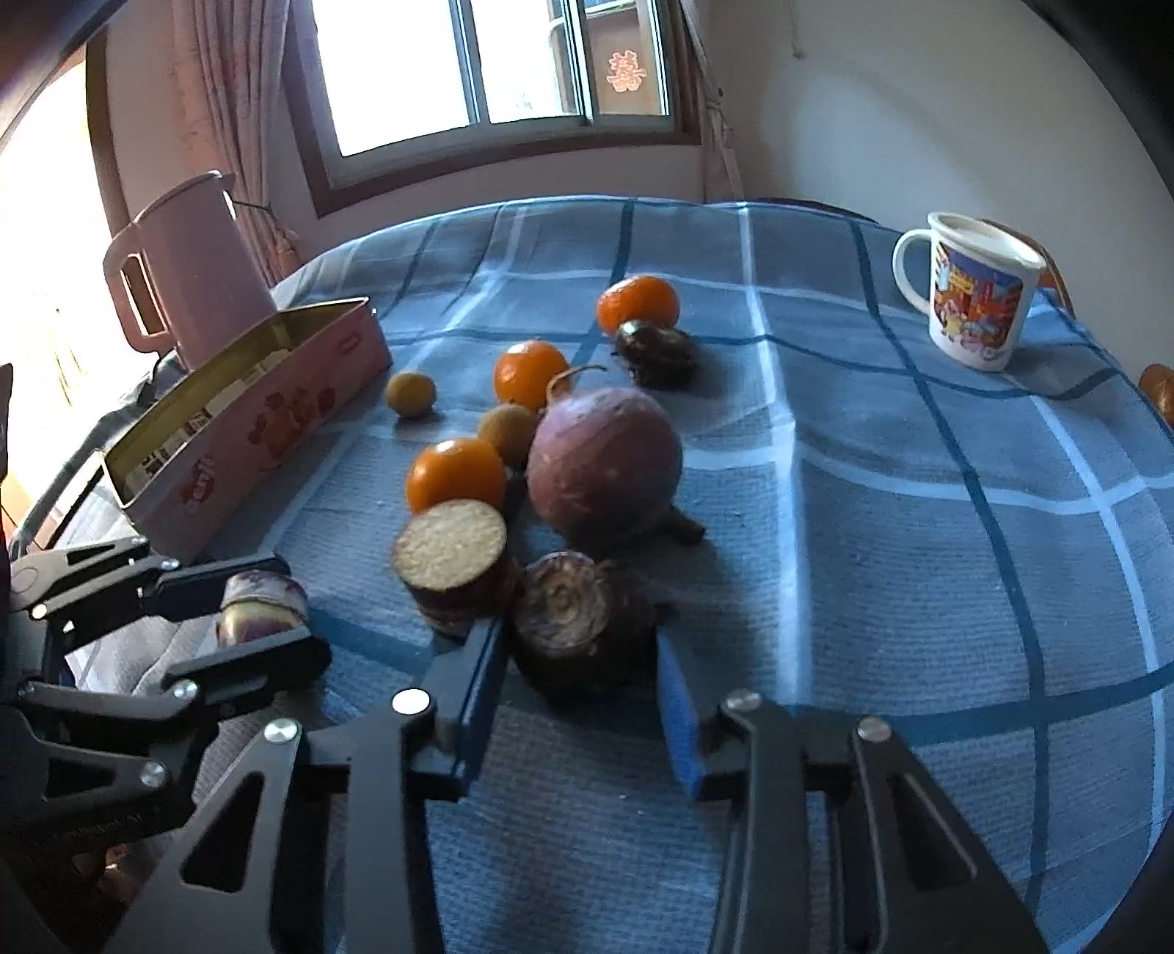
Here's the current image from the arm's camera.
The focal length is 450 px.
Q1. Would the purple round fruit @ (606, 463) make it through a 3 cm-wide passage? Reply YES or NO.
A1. NO

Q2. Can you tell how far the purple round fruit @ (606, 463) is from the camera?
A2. 12.0 cm from the camera.

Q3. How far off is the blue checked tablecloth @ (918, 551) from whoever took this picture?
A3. The camera is 12.9 cm from the blue checked tablecloth @ (918, 551).

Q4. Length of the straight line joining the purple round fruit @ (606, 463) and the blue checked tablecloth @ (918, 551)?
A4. 12.2 cm or so.

